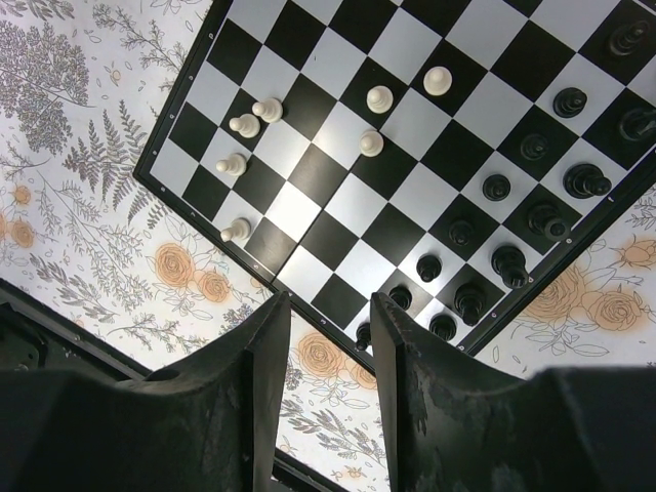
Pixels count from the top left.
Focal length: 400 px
Question: What distance separates pixel (404, 340) from the camera?
Answer: I'd say 94mm.

Question: What is the distance between the camera and pixel (49, 258)?
Answer: That's 387mm.

Question: From where this photo was taken, how far away is pixel (114, 321)?
Answer: 381mm.

